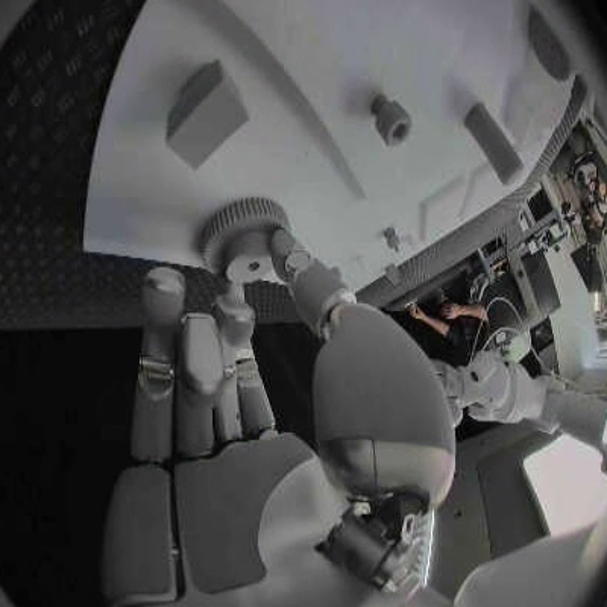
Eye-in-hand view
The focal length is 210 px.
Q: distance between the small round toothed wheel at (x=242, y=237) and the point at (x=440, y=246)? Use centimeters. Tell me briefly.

Best guess: 41.1 centimetres.

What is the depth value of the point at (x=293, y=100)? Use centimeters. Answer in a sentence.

It's roughly 6.8 centimetres from the lens.

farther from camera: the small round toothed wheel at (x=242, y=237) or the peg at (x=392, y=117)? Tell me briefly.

The small round toothed wheel.

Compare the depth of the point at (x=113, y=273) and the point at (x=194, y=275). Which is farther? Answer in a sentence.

My answer is the point at (x=194, y=275).

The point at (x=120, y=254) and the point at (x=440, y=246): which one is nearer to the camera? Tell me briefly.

Should be the point at (x=120, y=254).

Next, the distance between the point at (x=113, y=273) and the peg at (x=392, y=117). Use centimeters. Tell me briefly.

Roughly 16.6 centimetres.

